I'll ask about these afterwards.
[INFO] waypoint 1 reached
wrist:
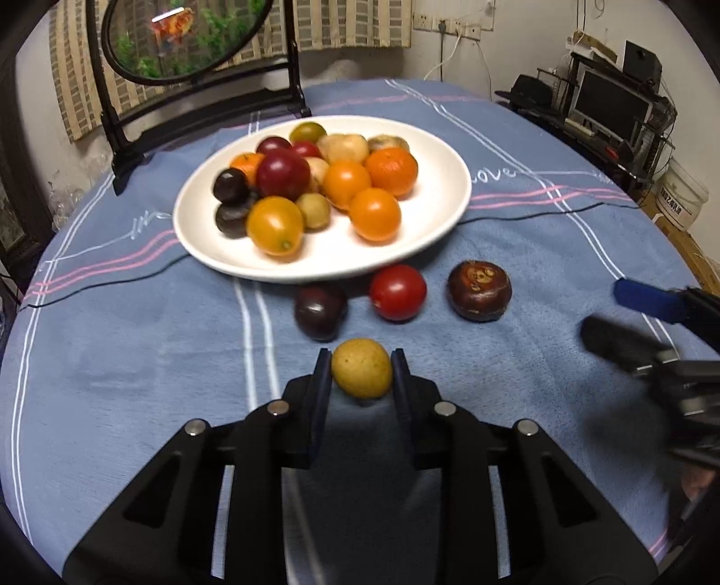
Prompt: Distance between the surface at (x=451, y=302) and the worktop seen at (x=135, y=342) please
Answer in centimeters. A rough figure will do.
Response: 22

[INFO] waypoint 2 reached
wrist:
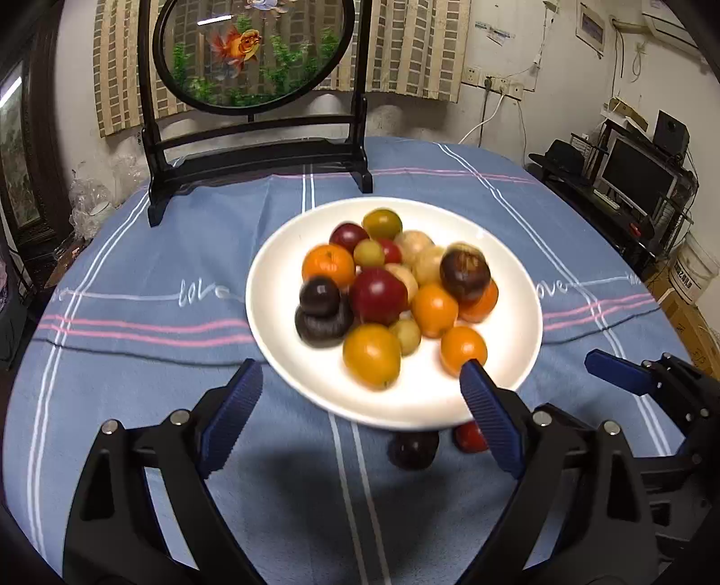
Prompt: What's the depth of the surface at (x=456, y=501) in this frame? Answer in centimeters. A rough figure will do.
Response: 13

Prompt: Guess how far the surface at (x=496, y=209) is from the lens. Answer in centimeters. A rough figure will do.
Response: 38

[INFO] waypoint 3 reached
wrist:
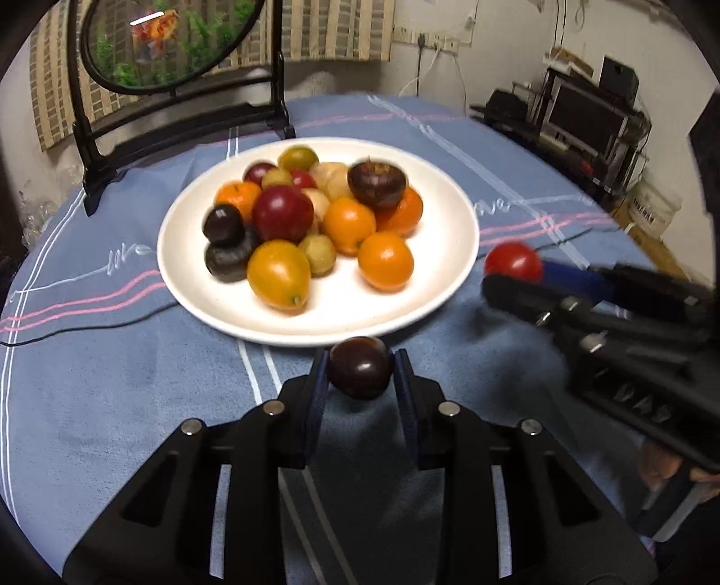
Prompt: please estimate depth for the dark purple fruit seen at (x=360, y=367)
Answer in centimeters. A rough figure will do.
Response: 10

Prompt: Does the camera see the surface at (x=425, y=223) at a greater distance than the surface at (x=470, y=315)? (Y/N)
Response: Y.

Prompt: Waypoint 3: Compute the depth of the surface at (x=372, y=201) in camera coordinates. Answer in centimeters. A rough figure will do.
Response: 18

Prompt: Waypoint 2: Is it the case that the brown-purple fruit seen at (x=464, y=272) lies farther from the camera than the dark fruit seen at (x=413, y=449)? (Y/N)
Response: Y.

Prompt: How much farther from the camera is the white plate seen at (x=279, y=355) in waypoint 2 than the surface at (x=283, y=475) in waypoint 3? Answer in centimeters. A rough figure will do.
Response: 6

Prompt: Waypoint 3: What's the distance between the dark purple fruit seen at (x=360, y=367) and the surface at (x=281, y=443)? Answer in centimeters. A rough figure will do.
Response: 5

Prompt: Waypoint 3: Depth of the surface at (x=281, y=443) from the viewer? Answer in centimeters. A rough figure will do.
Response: 7

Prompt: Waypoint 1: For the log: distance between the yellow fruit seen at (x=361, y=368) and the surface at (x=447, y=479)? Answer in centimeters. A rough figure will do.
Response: 6

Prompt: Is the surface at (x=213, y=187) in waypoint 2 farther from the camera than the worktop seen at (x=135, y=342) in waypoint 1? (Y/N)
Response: Y.

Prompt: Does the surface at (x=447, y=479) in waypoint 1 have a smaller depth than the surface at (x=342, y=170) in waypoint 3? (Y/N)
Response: Y.

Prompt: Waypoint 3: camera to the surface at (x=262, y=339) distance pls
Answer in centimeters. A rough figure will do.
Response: 12

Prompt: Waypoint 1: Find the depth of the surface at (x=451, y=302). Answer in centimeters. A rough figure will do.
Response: 16

